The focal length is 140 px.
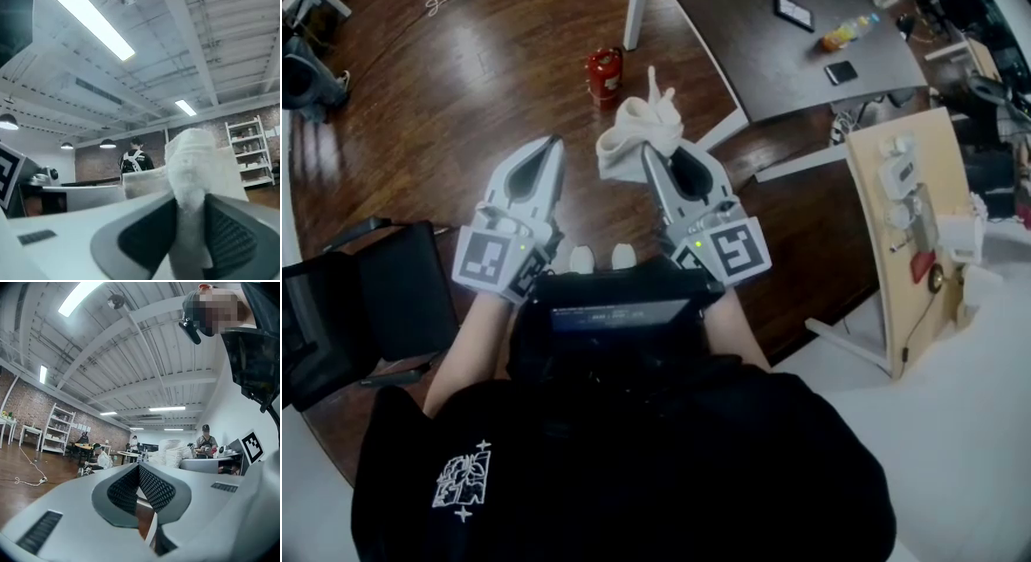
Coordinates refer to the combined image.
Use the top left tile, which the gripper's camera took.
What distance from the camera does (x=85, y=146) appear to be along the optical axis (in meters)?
7.15

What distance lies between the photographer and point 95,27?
119.0 cm

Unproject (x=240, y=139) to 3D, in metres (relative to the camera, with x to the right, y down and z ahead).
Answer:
(2.598, 0.060, 3.164)

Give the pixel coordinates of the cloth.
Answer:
(189, 209)

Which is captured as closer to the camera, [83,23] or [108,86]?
[83,23]

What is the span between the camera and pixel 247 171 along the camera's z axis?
345.8cm

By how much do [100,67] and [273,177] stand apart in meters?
5.08

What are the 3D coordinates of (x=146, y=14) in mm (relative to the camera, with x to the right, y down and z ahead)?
(-45, -1582, 1486)

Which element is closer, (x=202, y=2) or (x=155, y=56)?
(x=202, y=2)

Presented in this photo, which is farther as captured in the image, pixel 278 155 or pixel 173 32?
pixel 278 155

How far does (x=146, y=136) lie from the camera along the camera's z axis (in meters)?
5.46

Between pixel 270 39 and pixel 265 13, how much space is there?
0.68 meters

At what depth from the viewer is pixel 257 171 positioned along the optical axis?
3.29 meters

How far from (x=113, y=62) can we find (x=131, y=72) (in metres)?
0.46

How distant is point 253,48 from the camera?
5.670ft

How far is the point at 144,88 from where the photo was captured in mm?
3421

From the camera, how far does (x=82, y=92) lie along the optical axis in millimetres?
2937

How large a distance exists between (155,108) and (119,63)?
6.944ft
